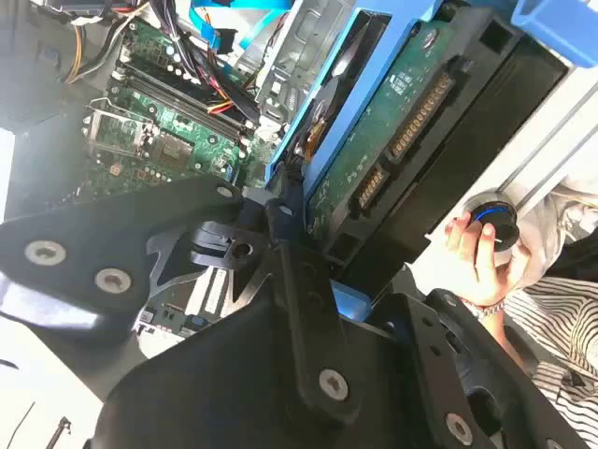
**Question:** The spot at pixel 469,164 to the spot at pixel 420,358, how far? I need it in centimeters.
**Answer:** 5 cm

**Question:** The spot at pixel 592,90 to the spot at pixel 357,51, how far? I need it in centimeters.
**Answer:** 42 cm

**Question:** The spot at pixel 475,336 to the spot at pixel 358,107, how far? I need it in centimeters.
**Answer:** 8 cm

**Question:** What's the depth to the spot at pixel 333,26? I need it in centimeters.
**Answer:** It's 37 cm away.

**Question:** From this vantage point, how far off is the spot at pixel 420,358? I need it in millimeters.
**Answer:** 78 mm or so.

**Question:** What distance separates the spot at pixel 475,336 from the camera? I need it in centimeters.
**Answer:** The depth is 10 cm.

